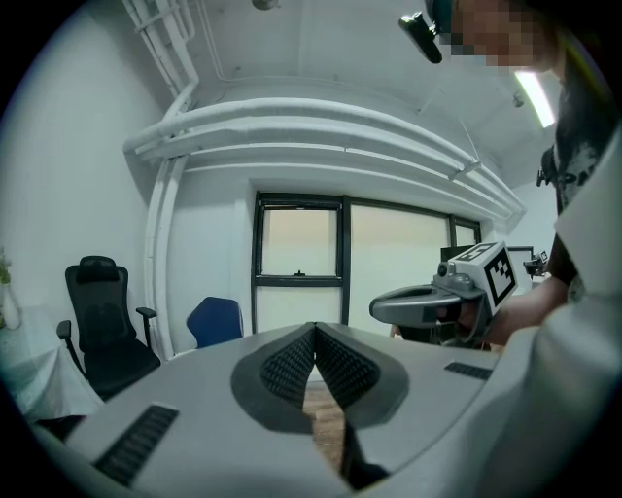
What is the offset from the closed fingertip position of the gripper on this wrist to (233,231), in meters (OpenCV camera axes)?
(-0.635, -0.192, 0.993)

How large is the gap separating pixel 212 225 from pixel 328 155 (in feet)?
3.854

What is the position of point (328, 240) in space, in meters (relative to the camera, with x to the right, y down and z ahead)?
(0.174, -0.087, 1.519)

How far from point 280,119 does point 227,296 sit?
1.396 m

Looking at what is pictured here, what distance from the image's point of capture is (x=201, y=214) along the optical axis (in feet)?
3.631

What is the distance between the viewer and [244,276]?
3.838 ft

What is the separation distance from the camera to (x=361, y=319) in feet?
4.712

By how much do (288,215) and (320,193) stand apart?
0.403 meters

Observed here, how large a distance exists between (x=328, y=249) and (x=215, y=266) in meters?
1.078

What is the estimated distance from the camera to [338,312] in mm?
1436

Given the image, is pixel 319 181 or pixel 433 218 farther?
pixel 433 218

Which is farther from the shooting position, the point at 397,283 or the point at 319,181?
the point at 397,283

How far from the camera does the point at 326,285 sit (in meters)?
1.415

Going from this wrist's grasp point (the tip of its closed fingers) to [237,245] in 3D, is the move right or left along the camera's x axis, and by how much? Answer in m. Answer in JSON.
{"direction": "left", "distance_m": 0.595}

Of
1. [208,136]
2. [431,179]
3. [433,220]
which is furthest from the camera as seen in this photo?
[433,220]

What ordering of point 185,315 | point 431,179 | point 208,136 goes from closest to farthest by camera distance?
point 208,136 → point 185,315 → point 431,179

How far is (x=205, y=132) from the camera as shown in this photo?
0.784 m

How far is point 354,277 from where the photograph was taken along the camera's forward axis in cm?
146.3

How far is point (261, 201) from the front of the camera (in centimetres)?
140.6

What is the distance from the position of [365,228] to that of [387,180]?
534 mm

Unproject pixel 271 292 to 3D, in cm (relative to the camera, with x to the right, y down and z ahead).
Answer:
(-39.5, 43.1, 140.2)

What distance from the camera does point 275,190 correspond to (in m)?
1.389

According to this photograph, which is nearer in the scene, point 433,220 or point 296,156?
point 296,156

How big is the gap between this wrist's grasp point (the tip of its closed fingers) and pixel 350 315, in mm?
1517

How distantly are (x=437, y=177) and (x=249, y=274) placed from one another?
7.250 ft

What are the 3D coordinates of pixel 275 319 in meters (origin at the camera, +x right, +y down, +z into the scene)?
(-0.365, 0.718, 1.390)

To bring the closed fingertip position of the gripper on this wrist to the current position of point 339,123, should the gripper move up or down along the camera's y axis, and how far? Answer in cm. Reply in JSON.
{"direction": "up", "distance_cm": 94.0}
